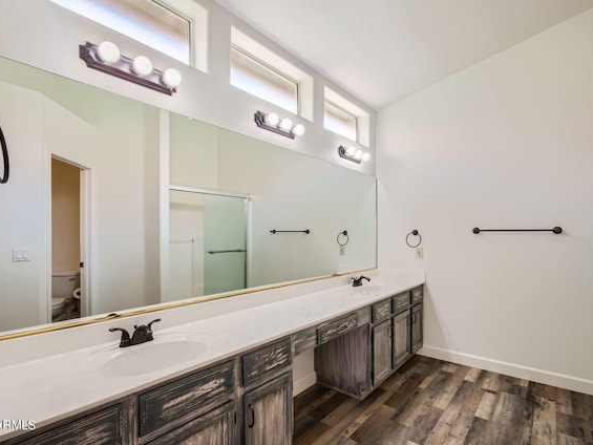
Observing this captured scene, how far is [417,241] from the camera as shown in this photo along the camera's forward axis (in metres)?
3.15

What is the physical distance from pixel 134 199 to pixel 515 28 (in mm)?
3092

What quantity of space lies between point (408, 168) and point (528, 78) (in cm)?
121

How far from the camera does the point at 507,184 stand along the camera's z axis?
2.68m

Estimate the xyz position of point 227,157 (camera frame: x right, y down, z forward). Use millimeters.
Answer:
(-496, -462, 2181)

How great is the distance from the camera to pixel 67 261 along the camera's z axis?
1419 millimetres

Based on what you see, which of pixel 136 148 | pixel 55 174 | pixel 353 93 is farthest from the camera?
pixel 353 93

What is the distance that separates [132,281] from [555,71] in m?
3.50

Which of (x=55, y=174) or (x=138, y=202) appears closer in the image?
(x=55, y=174)

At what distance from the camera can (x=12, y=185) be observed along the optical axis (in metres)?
1.25

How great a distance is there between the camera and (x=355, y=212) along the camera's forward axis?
3276 mm

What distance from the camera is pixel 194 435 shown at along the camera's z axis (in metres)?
1.13

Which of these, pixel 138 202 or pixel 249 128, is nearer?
pixel 138 202

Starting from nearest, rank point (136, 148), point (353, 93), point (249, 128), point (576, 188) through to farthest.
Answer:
point (136, 148)
point (249, 128)
point (576, 188)
point (353, 93)

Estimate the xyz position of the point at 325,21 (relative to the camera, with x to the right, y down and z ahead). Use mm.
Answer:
(197, -1343, 2033)

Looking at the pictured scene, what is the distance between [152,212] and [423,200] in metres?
2.52

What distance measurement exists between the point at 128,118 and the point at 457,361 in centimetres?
334

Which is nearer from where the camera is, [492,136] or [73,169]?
[73,169]

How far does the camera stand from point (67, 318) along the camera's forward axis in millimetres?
1349

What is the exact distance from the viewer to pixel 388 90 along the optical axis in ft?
10.0

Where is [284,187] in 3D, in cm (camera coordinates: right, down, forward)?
(-10, -31, 269)

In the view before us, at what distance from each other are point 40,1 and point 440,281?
3.37m

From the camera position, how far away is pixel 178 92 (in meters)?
1.66
